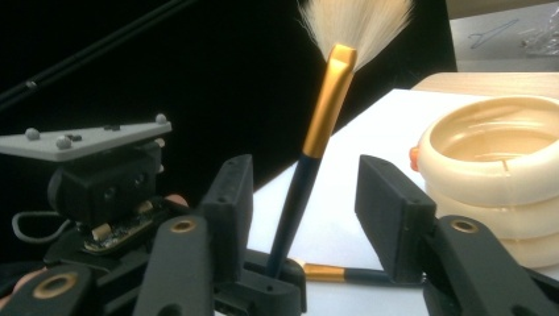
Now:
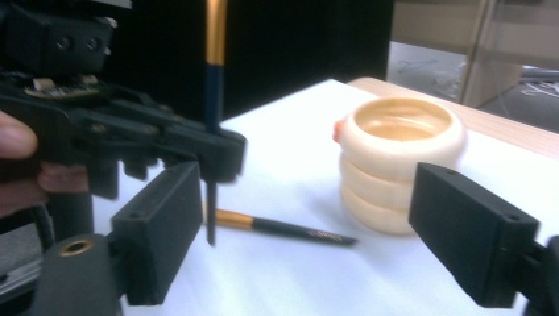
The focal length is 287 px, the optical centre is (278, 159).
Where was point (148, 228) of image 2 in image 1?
on the gripper
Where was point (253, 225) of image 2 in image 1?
[346, 277]
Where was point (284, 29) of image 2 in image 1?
hidden
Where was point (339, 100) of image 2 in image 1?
[408, 110]
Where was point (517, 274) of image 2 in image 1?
on the gripper
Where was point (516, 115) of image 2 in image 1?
out of view
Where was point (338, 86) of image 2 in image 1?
[403, 94]
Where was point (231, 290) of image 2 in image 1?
out of view
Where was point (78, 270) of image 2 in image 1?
on the gripper
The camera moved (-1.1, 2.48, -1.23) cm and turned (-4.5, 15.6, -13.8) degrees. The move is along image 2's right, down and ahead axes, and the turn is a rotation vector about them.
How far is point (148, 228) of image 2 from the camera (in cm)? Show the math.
Same point in image 1: it moves with the camera, so can't triangulate
Depth ~ 6.6 cm
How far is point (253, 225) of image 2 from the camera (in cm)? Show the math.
Same point in image 1: (346, 277)
Lens distortion: small
Corrected for the turn = (346, 277) rotated by (4.5, -15.6, 13.8) degrees = (241, 253)
Shift in y = 253 - 225 = 28 px
Pixels from centre = 253 - 159 = 94 px
Depth = (focal length * move down - pixels from centre * move ahead) / shift = (287 * 2.48 - 94 * (-1.23)) / 28 = (711.76 - (-115.62)) / 28 = 827.38 / 28 = 29.5 cm
